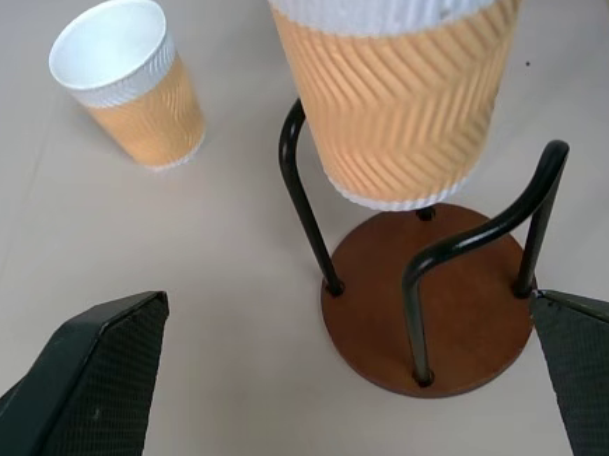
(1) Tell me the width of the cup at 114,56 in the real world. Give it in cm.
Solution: 6.1 centimetres.
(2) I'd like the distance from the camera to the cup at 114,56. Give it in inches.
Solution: 13.2 inches.
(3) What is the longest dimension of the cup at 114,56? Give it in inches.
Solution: 4.0 inches.
